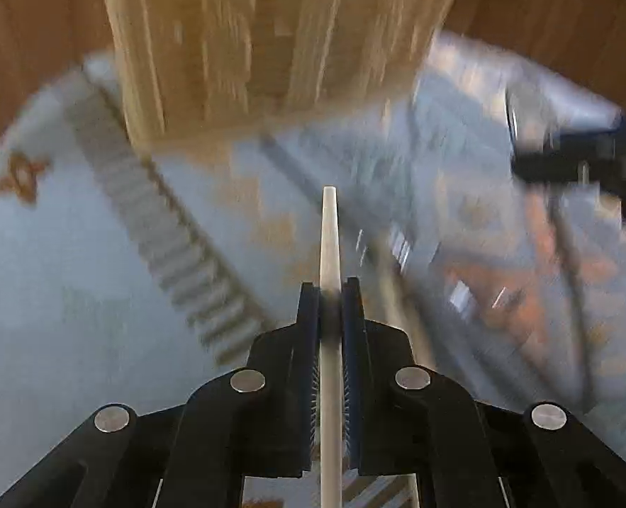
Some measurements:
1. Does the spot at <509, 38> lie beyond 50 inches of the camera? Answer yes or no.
No.
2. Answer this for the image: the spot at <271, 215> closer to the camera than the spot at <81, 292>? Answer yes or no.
No.
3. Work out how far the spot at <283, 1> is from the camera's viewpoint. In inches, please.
7.0 inches.
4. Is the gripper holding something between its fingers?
Yes, a thin, light-coloured stick is held between the black fingers.
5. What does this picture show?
A black gripper holds a thin, pale stick above a blue patterned cloth, with a light tan object with a streaky surface at the top and other blurry items around it.
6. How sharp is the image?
The picture is fairly soft, and much of the background is blurry.
